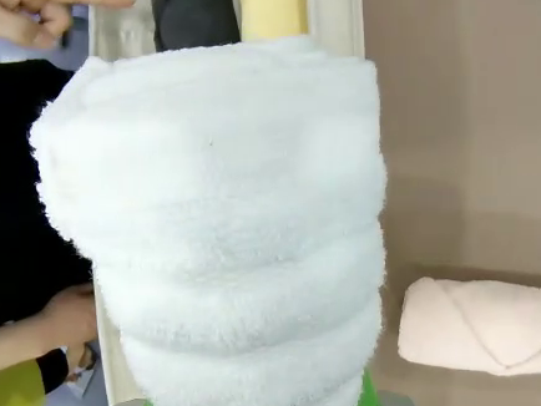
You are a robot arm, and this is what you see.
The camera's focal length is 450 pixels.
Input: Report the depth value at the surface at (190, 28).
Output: Its depth is about 39.4 centimeters.
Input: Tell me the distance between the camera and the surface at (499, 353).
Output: 30.6 centimeters or so.
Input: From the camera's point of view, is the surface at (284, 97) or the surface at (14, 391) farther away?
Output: The surface at (14, 391), by depth.
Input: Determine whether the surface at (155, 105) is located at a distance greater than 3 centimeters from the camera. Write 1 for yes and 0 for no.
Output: 1
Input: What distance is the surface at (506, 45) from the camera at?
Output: 34.2 centimeters from the camera.
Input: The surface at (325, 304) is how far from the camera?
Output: About 8.1 centimeters from the camera.
